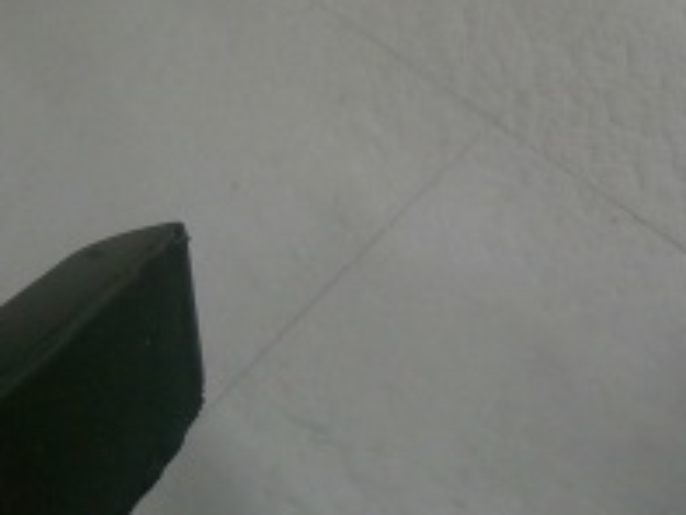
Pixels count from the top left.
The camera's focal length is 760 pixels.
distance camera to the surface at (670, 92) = 15.0 cm.
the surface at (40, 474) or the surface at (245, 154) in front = The surface at (40, 474).
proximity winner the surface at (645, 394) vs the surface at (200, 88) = The surface at (645, 394).
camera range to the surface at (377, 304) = 14.9 cm.
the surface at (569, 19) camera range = 16.4 cm.
